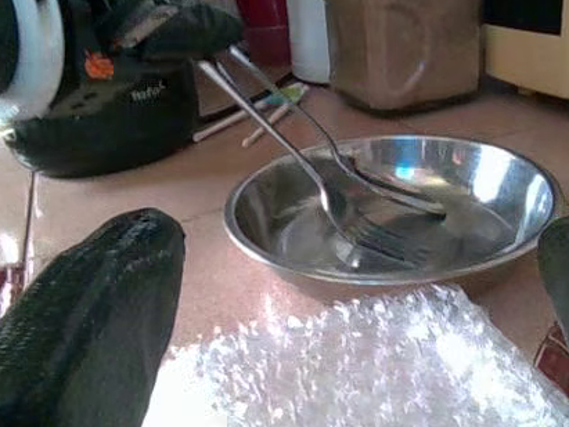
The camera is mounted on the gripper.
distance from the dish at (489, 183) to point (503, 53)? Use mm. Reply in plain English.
The 3D distance between the dish at (489, 183) and point (503, 53) comes to 203 millimetres.
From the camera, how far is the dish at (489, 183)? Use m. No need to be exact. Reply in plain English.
The dish at (489, 183) lies at roughly 0.29 metres from the camera.
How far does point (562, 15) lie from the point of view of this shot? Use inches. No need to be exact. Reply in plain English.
The estimated depth of point (562, 15) from the camera is 15 inches.
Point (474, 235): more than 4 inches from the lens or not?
Yep.
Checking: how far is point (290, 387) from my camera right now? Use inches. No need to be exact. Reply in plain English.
Point (290, 387) appears at a camera distance of 6 inches.
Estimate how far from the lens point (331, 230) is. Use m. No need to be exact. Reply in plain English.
The depth of point (331, 230) is 0.29 metres.
